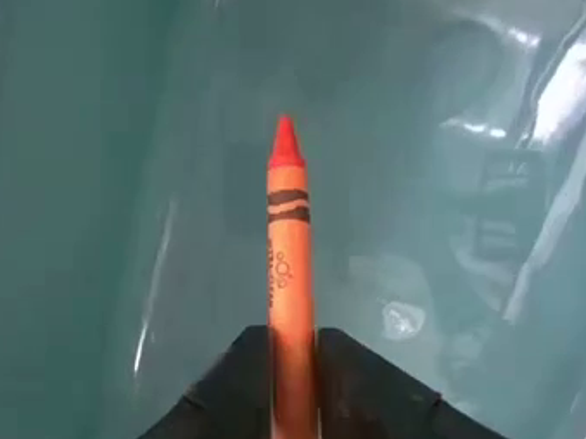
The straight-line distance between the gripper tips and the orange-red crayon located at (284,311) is 10 millimeters.
